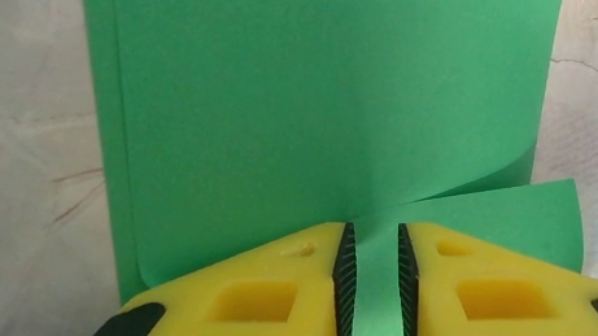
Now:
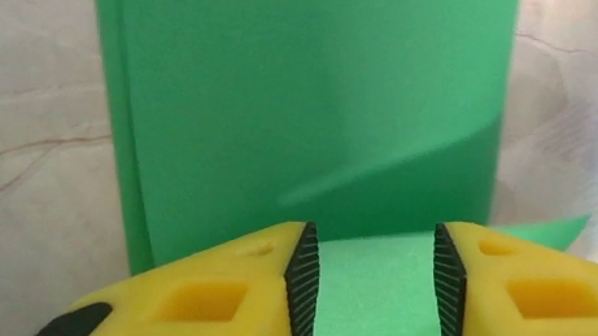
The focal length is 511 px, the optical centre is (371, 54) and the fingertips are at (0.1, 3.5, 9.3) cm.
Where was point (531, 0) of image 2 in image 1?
[584, 25]
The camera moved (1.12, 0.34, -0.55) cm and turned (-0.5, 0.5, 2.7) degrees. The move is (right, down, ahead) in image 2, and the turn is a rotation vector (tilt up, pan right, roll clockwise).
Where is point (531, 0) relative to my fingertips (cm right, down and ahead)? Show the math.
In image 1: (584, 25)
Lens distortion: small
Corrected for the turn = (584, 25) rotated by (0.5, -0.5, -2.7) degrees = (577, 11)
Shift in x = 577 - 531 = 46 px
Pixels from centre = 577 - 371 = 206 px
Depth = (focal length * move right - pixels from centre * move ahead) / shift = (511 * 1.12 - 206 * (-0.55)) / 46 = (572.32 - (-113.3)) / 46 = 685.62 / 46 = 14.9 cm
Right of the camera = (x - centre x) * depth / focal length = (531 - 371) * 14.9 / 511 = 4.7 cm
Down from the camera = (y - centre y) * depth / focal length = (0 - 54) * 14.9 / 511 = -1.6 cm
Offset = (right, down, depth) - fingertips = (4.7, -1.6, 14.9) - (0.1, 3.5, 9.3) = (4.6, -5.1, 5.6) cm
Between the fingers? no
